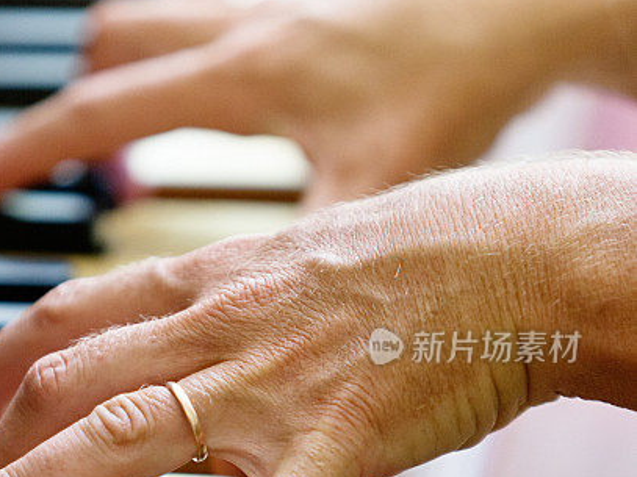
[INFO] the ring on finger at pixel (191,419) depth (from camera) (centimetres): 45.1
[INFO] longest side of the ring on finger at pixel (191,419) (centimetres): 1.7
